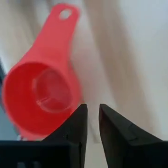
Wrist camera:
L/R of the red cup @ (x=42, y=88) w.r.t. gripper = left
forward gap from the fingertips along the tool axis to the red cup @ (x=42, y=88) (inches) = 3.9
